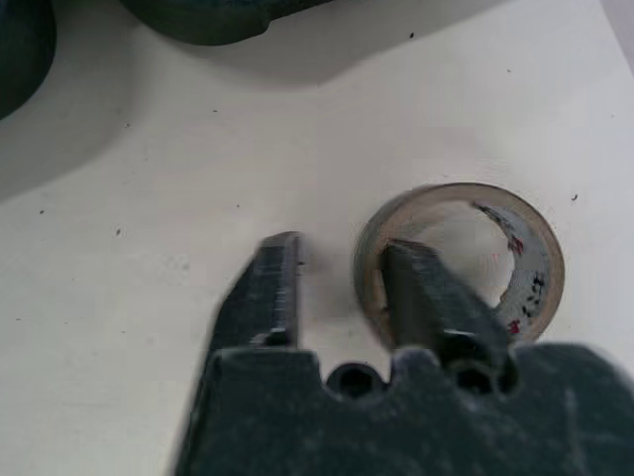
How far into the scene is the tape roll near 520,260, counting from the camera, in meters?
0.120 m
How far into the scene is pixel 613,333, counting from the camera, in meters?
0.126 m
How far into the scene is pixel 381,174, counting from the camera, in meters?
0.114 m
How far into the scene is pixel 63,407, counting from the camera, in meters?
0.100 m
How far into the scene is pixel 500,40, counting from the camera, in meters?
0.124 m
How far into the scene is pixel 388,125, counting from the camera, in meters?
0.115 m
